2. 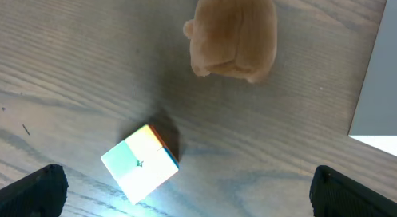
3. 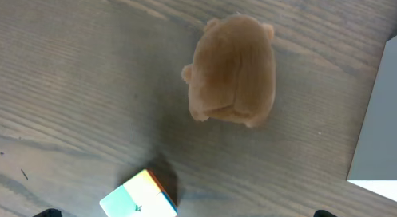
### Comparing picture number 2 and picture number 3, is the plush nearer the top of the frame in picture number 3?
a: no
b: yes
a

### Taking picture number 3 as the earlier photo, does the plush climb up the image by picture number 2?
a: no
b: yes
b

